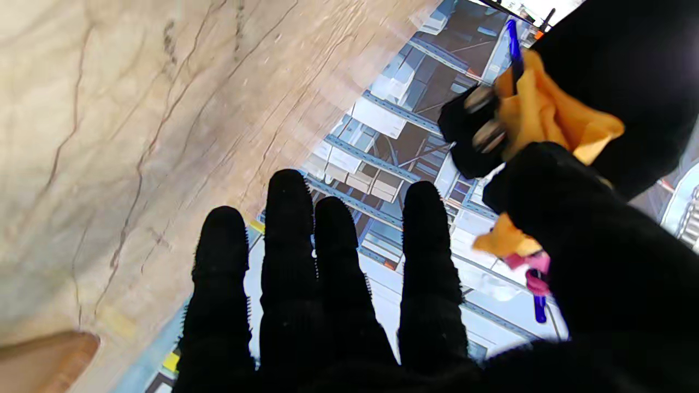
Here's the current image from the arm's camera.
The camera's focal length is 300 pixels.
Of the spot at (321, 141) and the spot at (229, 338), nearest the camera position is the spot at (229, 338).
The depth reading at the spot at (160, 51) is 0.153 m.
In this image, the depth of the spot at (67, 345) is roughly 0.206 m.
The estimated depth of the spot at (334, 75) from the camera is 0.416 m.
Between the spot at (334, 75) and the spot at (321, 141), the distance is 0.175 m.
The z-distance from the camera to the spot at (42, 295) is 0.178 m.
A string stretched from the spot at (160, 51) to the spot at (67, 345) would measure 0.213 m.
